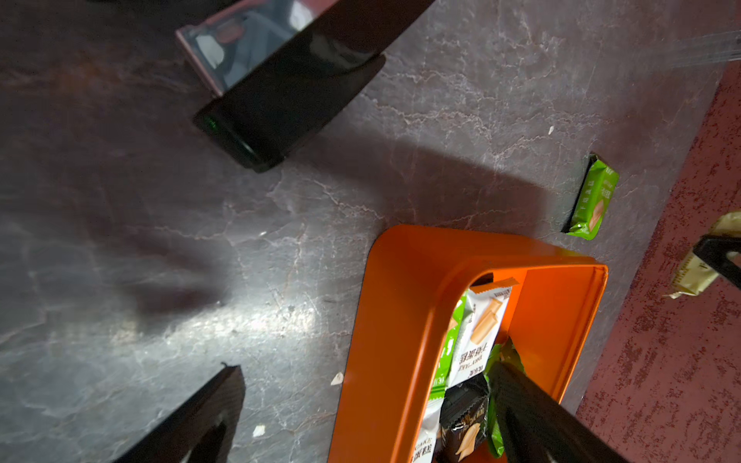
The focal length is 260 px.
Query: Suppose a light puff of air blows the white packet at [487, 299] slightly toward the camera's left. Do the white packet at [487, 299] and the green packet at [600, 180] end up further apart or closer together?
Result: Further apart
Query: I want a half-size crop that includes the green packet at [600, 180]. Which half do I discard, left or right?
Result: Left
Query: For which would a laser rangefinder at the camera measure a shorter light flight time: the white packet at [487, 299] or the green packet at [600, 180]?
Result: The white packet
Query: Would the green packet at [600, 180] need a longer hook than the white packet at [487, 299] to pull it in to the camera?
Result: Yes
